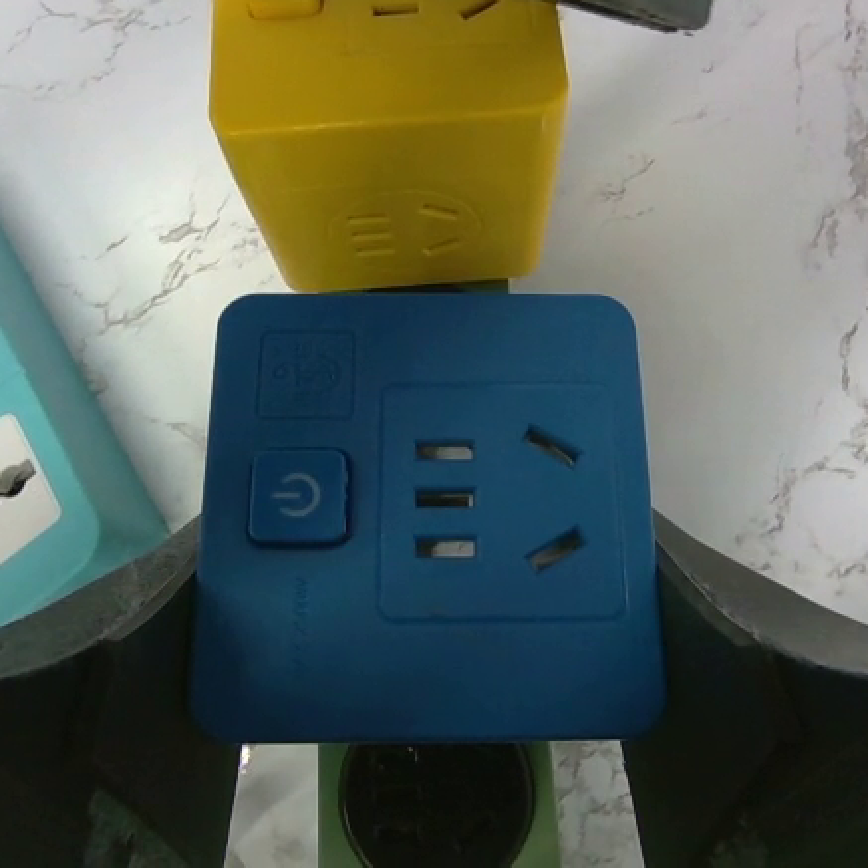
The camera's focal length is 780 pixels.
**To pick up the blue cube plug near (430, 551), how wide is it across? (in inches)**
2.3

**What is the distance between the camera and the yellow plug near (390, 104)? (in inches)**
4.9

